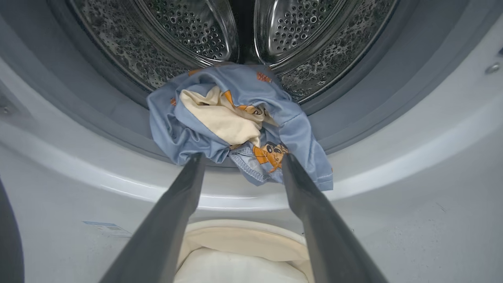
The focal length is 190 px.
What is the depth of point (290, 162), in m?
0.092
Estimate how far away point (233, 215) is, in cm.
30.0
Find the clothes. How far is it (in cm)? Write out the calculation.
Position in the image: (235, 117)
Edge pixels: (150, 116), (310, 129)
Span in pixels = √((310 − 150)² + (129 − 116)²) = 161 px
True span ≈ 16.1 cm
Depth = focal length × true span / span in pixels = 190 × 16.1 / 161 = 19.0 cm
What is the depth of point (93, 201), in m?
0.264
